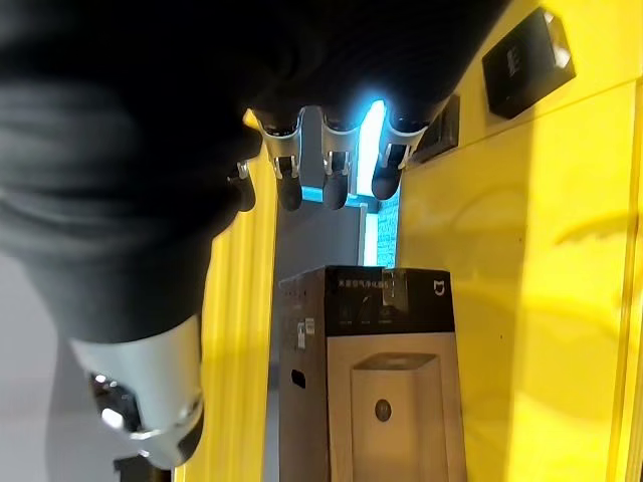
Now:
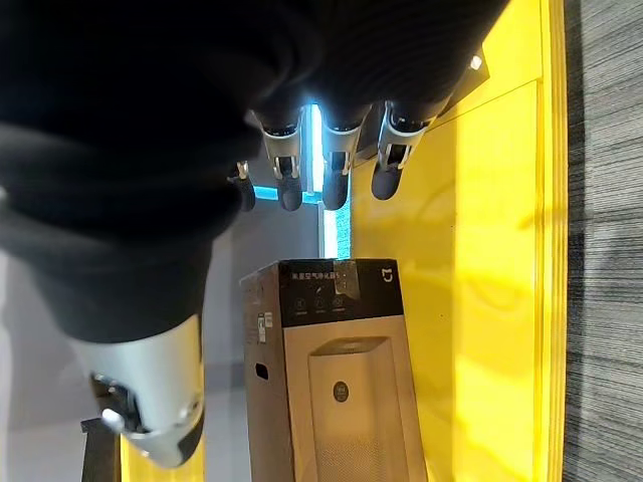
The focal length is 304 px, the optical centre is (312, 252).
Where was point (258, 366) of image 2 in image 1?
[295, 372]
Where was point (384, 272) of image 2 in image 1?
[436, 284]
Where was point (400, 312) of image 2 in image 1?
[451, 329]
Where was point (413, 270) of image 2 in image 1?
[471, 283]
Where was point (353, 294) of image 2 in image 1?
[401, 306]
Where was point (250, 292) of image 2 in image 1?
[290, 296]
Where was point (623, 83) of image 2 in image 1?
out of view
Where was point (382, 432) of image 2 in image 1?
[425, 458]
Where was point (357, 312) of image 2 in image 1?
[404, 326]
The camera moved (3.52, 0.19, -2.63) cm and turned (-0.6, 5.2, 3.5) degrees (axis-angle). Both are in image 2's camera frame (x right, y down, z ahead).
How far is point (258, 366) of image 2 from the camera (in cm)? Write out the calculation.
In image 1: (295, 372)
Lens distortion: small
With the camera's turn undone = (295, 372) rotated by (0.6, -5.2, -3.5) degrees = (275, 371)
Disparity in x = 275 - 258 = 17 px
Pixels from centre = 275 - 312 = -37 px
Depth = (focal length * move right - pixels from centre * move ahead) / disparity = (304 * 3.52 - (-37) * (-2.63)) / 17 = (1070.08 - 97.31) / 17 = 972.77 / 17 = 57.2 cm
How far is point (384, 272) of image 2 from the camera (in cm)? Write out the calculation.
In image 1: (436, 284)
Lens distortion: small
With the camera's turn undone = (436, 284) rotated by (0.6, -5.2, -3.5) degrees = (406, 273)
Disparity in x = 406 - 384 = 22 px
Pixels from centre = 406 - 312 = 94 px
Depth = (focal length * move right - pixels from centre * move ahead) / disparity = (304 * 3.52 - 94 * (-2.63)) / 22 = (1070.08 - (-247.22)) / 22 = 1317.3 / 22 = 59.9 cm
